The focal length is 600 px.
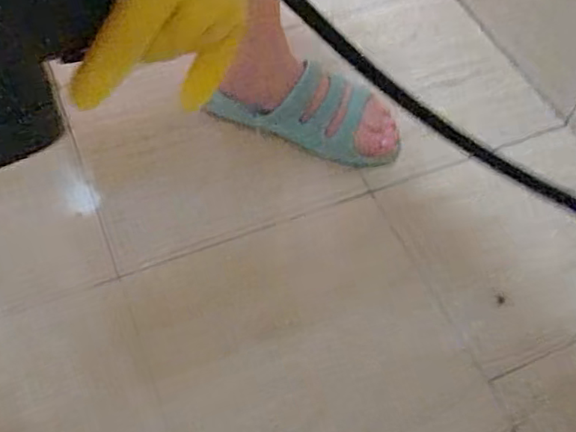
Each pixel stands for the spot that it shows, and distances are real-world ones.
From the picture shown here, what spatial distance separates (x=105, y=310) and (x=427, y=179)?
0.405m

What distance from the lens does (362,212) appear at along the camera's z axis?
2.297ft

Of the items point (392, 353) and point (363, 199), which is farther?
point (363, 199)

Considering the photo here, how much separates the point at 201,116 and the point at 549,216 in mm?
432

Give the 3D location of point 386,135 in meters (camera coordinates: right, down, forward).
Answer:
(0.118, -0.095, 0.728)

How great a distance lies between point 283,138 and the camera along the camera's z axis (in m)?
0.736

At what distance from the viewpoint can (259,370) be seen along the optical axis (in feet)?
2.174

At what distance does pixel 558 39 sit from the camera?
2.501 feet

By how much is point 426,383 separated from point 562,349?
0.477 feet

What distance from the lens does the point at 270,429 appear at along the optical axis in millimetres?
634

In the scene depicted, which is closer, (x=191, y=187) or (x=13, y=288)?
(x=13, y=288)

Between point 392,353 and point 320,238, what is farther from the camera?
point 320,238

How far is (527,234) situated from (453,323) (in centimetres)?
14.1

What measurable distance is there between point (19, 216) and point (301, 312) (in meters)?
0.343

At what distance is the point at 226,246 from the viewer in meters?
0.720

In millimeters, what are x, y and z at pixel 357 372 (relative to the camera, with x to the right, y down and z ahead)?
(76, 171, 637)

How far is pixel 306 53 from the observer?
72.3 cm

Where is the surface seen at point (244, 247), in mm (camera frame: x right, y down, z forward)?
(-53, 39, 717)

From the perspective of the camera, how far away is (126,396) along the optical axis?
2.109ft

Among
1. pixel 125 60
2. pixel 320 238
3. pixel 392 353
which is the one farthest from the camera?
pixel 320 238

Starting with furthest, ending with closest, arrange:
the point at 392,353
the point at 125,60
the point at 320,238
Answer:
the point at 320,238 → the point at 392,353 → the point at 125,60

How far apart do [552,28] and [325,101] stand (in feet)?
1.009

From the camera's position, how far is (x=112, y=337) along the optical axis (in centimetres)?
66.8
